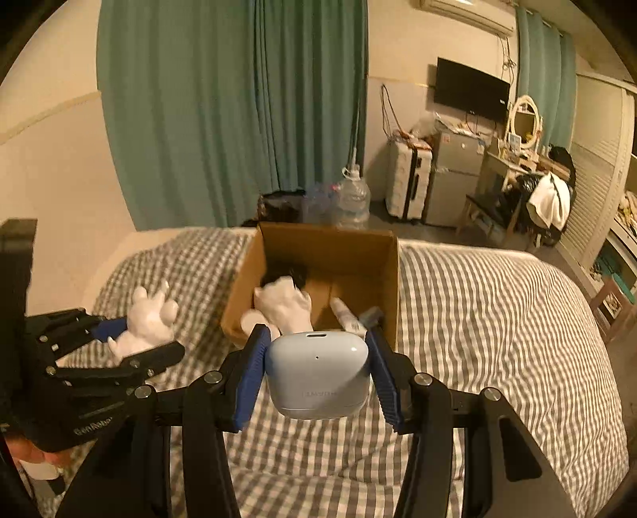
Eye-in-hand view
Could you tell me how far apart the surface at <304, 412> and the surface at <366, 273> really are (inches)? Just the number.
14.6
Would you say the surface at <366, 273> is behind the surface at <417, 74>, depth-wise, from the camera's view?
No.
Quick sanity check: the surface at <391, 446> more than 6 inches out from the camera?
Yes.
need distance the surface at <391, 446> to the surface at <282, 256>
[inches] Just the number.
14.0
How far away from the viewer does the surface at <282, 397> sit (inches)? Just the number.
3.9
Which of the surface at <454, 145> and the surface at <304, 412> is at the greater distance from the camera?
surface at <454, 145>
